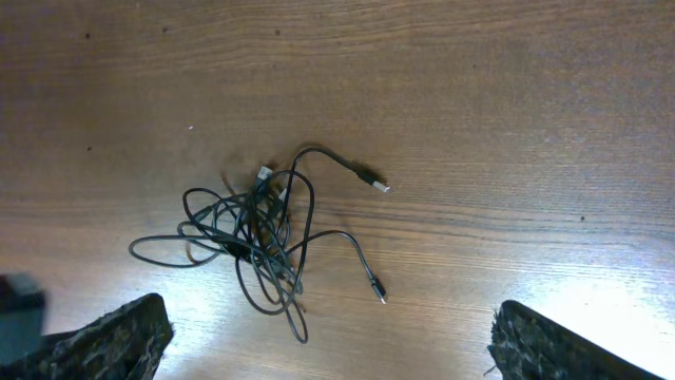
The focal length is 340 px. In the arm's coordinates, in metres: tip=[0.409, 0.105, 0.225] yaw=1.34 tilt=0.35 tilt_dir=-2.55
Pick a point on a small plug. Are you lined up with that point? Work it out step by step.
Small plug: pixel (378, 288)
Going straight down, the gripper lands at: (401, 181)
Error right in the picture ≈ -0.019 m
Error up in the picture ≈ -0.109 m
Picture right, in the arm's axes = (cos(yaw), sin(yaw)) = (cos(1.34), sin(1.34)) = (0.229, 0.973)
Picture up, in the arm's axes = (-sin(yaw), cos(yaw)) = (-0.973, 0.229)
Move = error right × picture right + error up × picture up = -0.019 × (0.229, 0.973) + (-0.109) × (-0.973, 0.229) = (0.102, -0.043) m
New position = tip + move = (0.409, 0.105) + (0.102, -0.043) = (0.511, 0.062) m
Distance to move = √(0.102² + (-0.043)²) = 0.111 m
Lined up (within 0.02 m)? 0.111 ≥ 0.02, so no
